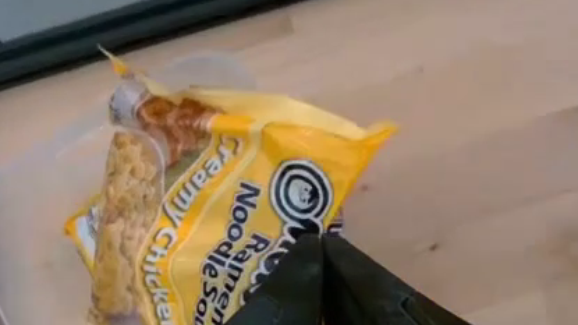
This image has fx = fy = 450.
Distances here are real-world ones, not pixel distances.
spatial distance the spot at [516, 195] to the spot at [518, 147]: 2.9 cm.
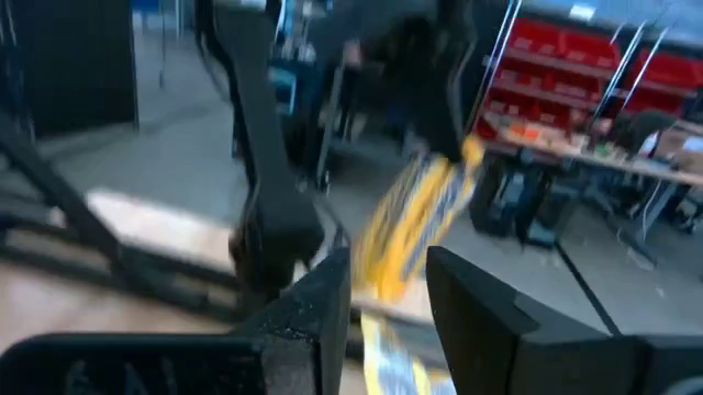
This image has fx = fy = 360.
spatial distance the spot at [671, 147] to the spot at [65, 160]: 429.9 cm.
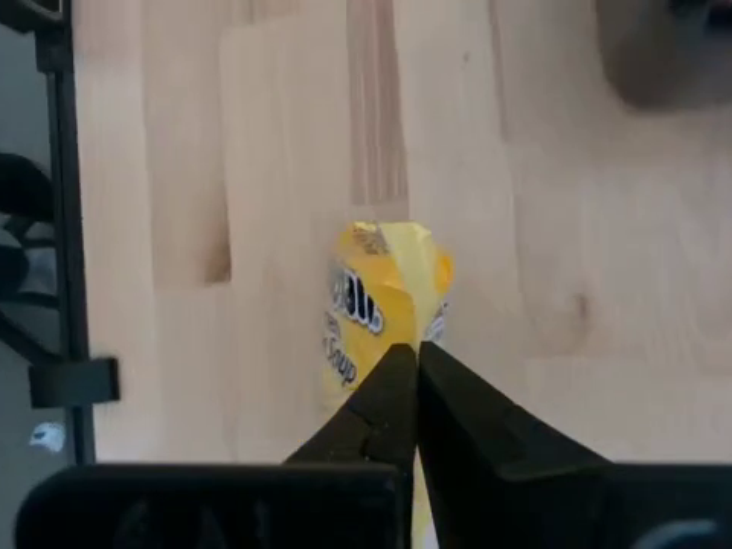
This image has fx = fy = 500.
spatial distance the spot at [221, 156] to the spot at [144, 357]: 11.7 cm.
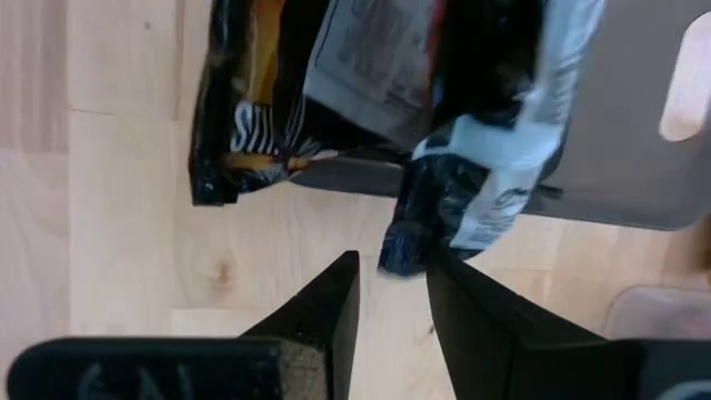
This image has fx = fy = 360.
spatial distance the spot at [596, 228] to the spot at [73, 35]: 31.0 cm.
